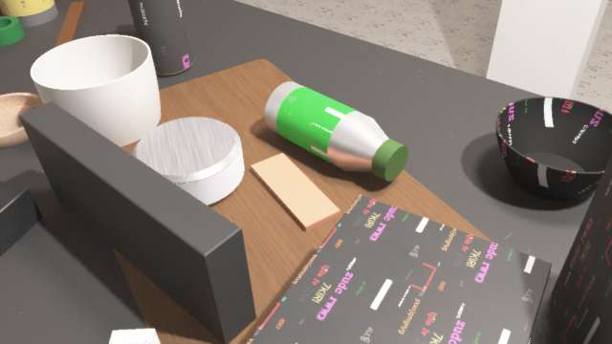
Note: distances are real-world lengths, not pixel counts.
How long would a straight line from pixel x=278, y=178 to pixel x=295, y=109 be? 5.9 cm
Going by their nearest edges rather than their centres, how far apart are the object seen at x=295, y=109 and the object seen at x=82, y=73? 10.7 cm
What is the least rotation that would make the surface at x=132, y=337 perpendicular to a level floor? 90 deg
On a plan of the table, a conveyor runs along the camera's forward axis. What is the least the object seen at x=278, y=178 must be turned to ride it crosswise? 58 deg
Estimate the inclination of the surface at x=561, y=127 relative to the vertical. 26 deg
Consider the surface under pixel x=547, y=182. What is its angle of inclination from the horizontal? 67 deg
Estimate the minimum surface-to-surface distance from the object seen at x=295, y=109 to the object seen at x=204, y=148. 3.4 cm
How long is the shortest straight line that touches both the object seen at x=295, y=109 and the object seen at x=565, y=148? 6.8 cm
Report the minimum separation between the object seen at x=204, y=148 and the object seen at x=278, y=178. 0.6 cm
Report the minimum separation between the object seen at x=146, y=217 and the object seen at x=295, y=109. 13.5 cm
